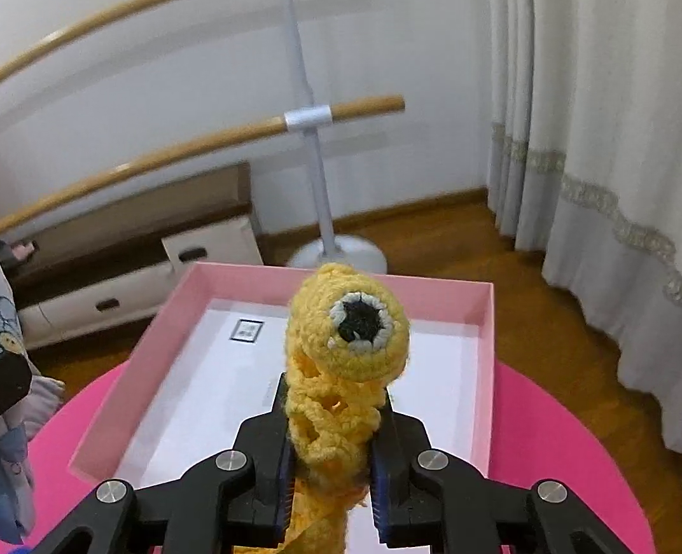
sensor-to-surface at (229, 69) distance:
1126 mm.
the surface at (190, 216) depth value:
1135 mm.
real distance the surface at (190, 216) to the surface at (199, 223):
38 mm.
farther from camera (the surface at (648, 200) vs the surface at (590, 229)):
The surface at (590, 229).
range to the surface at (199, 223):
1137 mm.
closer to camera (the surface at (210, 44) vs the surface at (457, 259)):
The surface at (210, 44).
